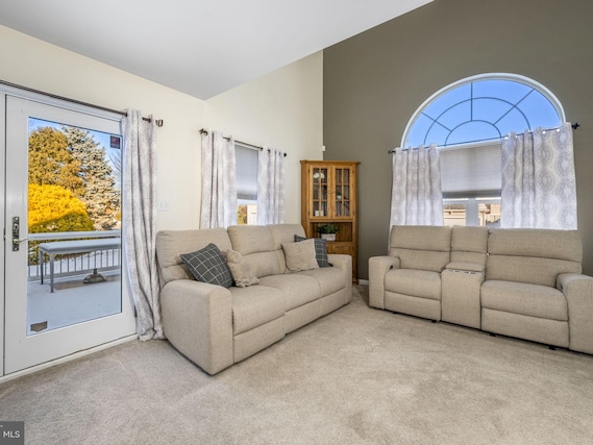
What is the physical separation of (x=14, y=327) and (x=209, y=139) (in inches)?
95.7

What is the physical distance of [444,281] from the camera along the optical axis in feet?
10.5

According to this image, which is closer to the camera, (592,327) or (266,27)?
(266,27)

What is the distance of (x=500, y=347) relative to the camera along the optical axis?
2667 mm

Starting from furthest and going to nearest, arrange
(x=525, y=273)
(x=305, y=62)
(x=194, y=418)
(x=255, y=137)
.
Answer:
(x=305, y=62), (x=255, y=137), (x=525, y=273), (x=194, y=418)

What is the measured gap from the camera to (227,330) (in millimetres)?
2161

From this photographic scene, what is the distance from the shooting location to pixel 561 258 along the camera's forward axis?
3072mm

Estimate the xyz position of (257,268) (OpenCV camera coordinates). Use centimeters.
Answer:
(-44, 52, 331)

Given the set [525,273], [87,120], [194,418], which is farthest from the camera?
[525,273]

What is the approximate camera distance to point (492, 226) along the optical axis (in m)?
4.10

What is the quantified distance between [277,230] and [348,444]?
105 inches

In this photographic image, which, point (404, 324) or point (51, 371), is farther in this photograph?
point (404, 324)

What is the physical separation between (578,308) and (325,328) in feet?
7.04

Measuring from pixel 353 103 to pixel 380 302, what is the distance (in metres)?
3.42

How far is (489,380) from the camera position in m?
2.11

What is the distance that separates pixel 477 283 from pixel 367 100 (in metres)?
3.38

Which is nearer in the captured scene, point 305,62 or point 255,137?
point 255,137

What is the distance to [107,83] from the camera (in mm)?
2562

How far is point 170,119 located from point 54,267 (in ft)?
5.76

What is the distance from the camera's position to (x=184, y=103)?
10.5 feet

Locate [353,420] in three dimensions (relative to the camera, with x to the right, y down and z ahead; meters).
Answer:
(0.32, 1.12, 1.66)

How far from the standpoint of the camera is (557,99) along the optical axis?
356 centimetres

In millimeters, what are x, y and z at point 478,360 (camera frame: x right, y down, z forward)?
(1468, 1111, 2421)
